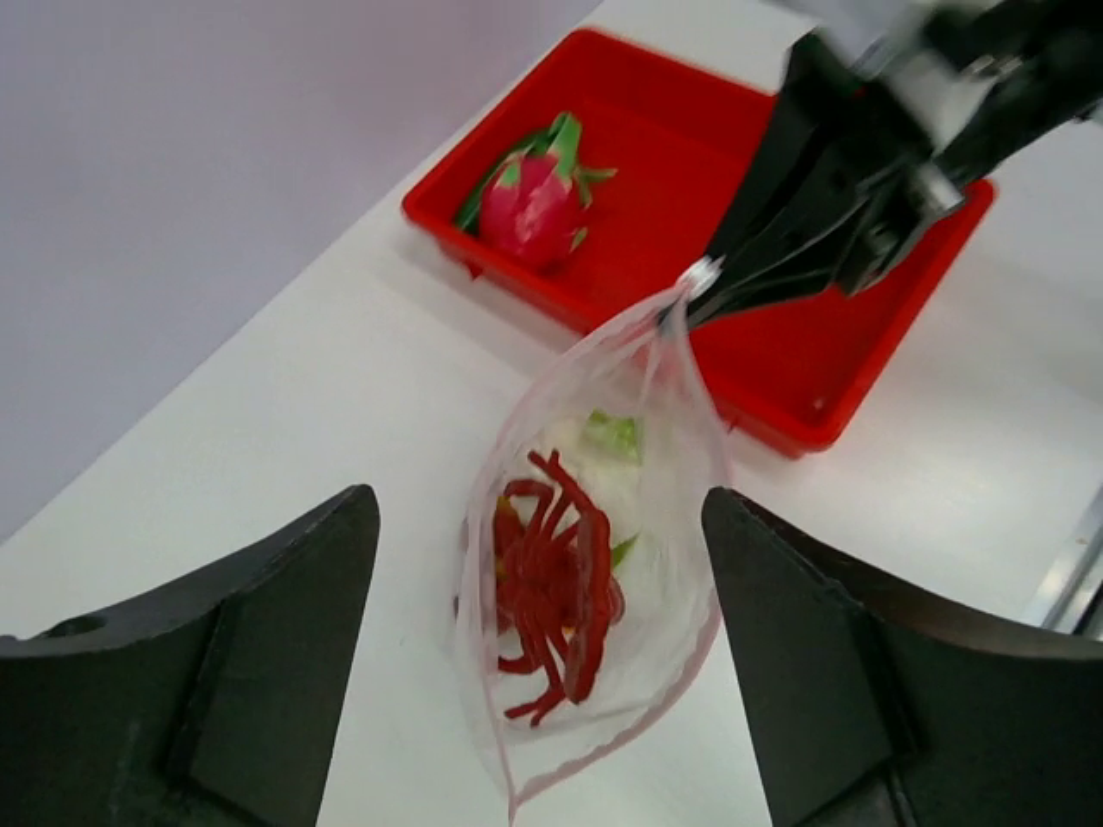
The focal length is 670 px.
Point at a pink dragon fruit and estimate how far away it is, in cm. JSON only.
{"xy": [531, 190], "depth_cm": 58.7}
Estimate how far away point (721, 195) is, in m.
0.668
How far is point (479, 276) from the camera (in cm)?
67.2
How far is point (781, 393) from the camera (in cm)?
56.9
